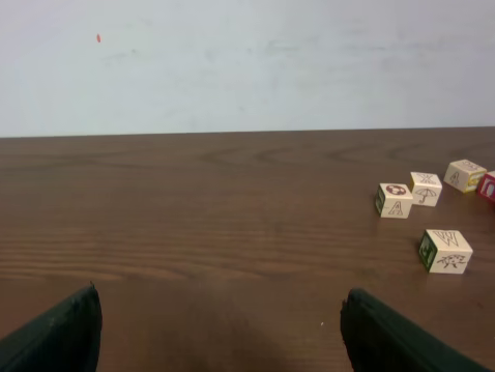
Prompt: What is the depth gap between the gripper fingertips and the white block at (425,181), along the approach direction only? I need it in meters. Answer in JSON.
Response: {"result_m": 0.285}

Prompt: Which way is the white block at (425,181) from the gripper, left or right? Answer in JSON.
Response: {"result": "right"}

